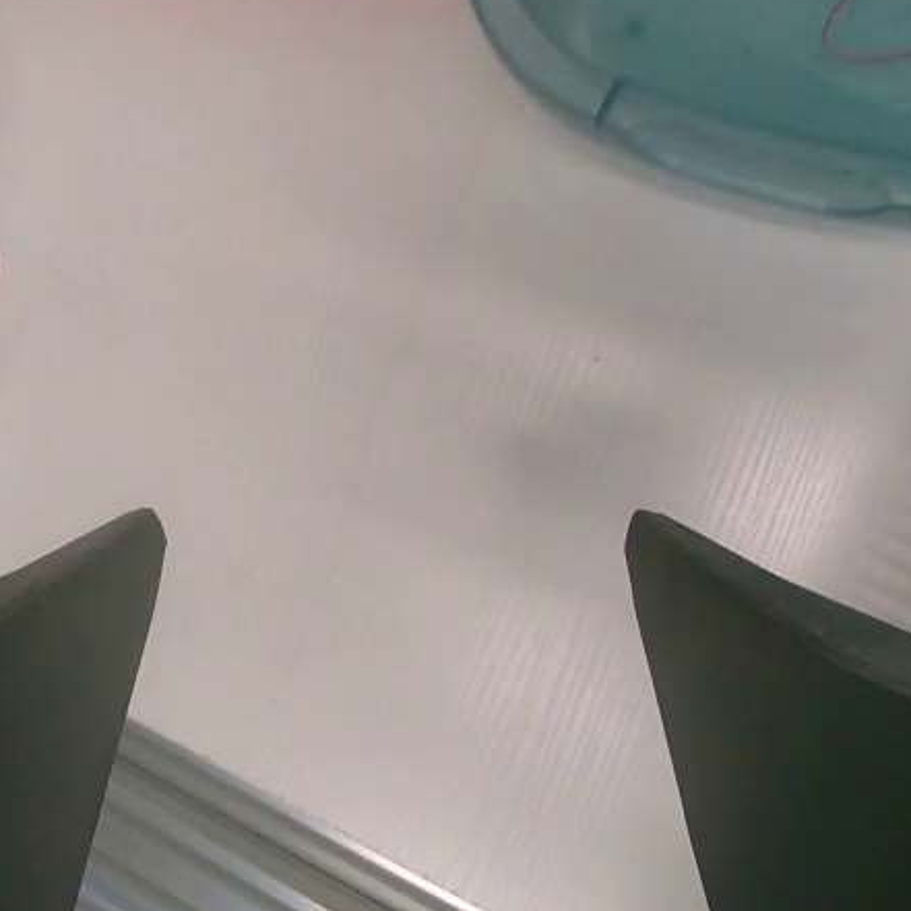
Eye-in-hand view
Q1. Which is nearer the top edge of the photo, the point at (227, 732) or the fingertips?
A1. the fingertips

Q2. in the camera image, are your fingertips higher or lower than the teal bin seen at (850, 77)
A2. lower

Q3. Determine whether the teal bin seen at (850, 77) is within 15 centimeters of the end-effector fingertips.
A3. no

